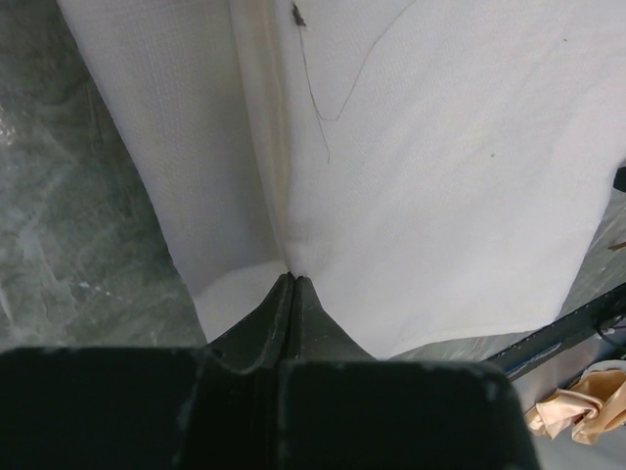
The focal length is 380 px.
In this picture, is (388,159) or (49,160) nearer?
(49,160)

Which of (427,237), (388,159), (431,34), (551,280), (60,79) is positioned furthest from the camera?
(551,280)

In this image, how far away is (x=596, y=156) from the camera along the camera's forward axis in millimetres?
204

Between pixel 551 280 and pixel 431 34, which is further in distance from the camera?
pixel 551 280

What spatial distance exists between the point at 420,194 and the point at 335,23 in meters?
0.09

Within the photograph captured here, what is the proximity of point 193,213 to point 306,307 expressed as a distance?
0.05m

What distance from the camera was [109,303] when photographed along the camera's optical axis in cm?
13.6

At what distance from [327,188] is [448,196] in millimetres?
69

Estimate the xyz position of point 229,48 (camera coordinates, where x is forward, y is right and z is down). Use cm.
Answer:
(10.1, -2.2, -5.0)

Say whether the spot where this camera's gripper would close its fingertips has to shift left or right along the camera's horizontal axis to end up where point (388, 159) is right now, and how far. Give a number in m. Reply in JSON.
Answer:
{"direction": "right", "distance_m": 0.036}

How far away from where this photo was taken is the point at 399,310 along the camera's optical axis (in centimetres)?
22.9

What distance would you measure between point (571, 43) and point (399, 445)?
184mm

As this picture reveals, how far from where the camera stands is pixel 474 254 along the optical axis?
0.22 m

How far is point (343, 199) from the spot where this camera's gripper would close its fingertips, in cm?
3.8

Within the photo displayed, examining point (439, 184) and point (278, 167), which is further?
point (439, 184)

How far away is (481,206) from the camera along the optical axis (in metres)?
0.20

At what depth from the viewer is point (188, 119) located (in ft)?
0.35

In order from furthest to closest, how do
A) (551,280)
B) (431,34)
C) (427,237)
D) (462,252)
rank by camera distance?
1. (551,280)
2. (462,252)
3. (427,237)
4. (431,34)

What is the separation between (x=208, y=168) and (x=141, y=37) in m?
0.04

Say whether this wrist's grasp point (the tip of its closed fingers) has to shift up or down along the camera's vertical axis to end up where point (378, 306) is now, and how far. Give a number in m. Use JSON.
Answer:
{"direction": "down", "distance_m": 0.021}

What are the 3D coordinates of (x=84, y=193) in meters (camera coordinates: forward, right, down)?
(0.109, -0.065, -0.013)

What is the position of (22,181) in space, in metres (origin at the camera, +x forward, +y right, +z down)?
(0.099, -0.076, -0.015)

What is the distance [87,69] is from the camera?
0.299 feet

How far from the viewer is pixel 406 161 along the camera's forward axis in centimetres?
15.5

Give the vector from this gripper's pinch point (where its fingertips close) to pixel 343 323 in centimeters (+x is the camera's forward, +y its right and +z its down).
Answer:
(5.9, 2.3, 2.9)

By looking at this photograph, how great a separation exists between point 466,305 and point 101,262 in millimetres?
222

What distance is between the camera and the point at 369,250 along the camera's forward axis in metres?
0.18
